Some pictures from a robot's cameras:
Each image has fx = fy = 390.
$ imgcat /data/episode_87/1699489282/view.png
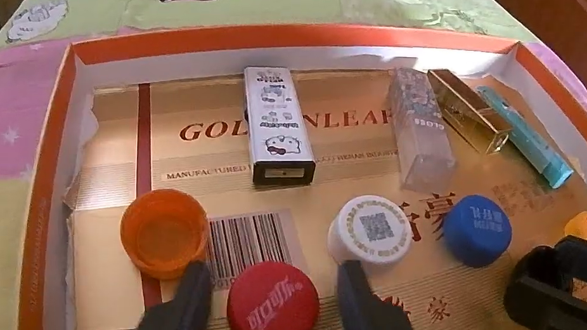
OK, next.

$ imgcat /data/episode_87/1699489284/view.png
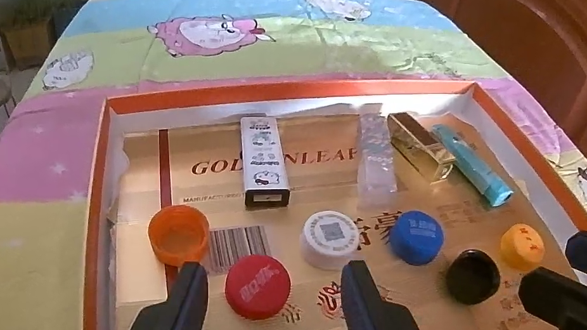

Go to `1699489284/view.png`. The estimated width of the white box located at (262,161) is 1 inch.
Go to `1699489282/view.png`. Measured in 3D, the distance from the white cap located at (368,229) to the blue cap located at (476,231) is 2 inches.
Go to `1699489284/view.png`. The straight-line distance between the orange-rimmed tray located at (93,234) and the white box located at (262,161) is 4 inches.
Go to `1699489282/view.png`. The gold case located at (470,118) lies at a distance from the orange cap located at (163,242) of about 7 inches.
